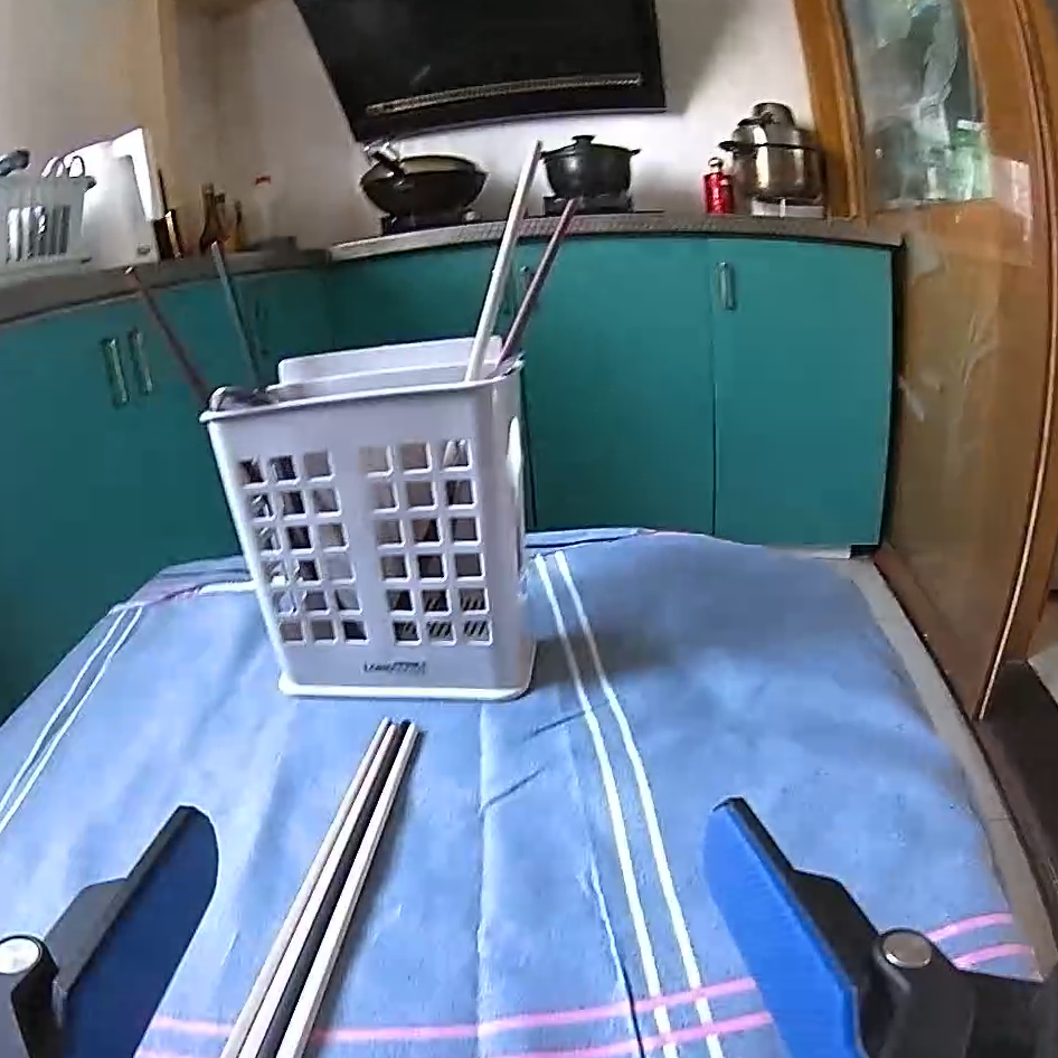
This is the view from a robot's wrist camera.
Locate a white utensil basket and estimate the distance from the camera (centimetres). -> (387, 538), 31 centimeters
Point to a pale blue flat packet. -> Pale blue flat packet not visible.
